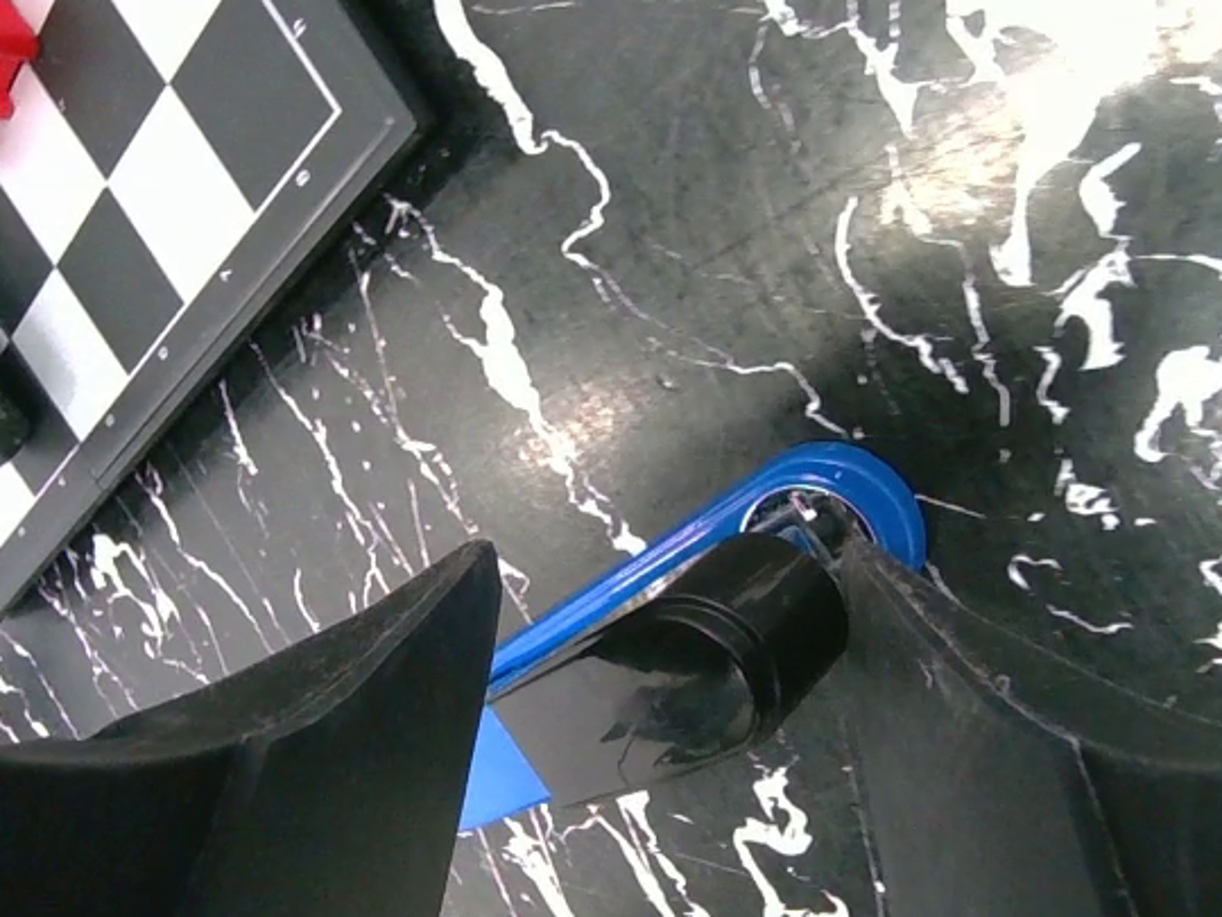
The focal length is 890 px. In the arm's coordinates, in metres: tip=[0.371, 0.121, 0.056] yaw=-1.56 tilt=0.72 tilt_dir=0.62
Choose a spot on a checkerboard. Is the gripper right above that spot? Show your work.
Checkerboard: pixel (209, 112)
Going straight down, the gripper lands at: (666, 568)
Error right in the picture ≈ -0.121 m
Error up in the picture ≈ 0.077 m
Picture right, in the arm's axes = (cos(yaw), sin(yaw)) = (cos(-1.56), sin(-1.56)) = (0.011, -1.000)
Picture up, in the arm's axes = (-sin(yaw), cos(yaw)) = (1.000, 0.011)
Move = error right × picture right + error up × picture up = -0.121 × (0.011, -1.000) + 0.077 × (1.000, 0.011) = (0.076, 0.122) m
New position = tip + move = (0.371, 0.121) + (0.076, 0.122) = (0.447, 0.243) m
Distance to move = √(0.076² + 0.122²) = 0.144 m
Lined up (within 0.02 m)? 0.144 ≥ 0.02, so no
